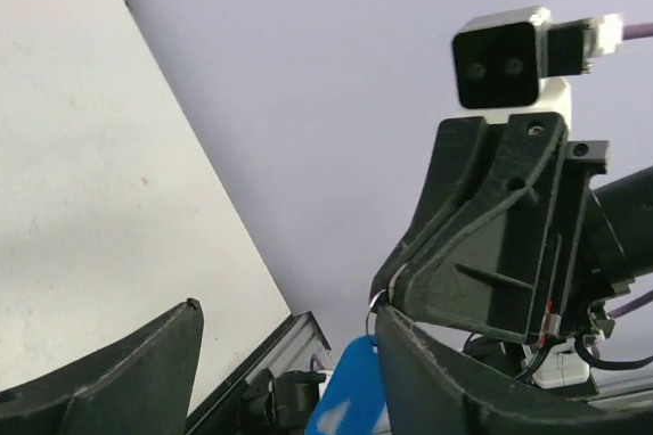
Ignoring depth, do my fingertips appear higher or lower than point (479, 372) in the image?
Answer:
higher
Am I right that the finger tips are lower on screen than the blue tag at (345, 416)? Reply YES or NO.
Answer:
NO
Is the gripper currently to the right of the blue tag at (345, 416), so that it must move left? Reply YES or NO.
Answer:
NO
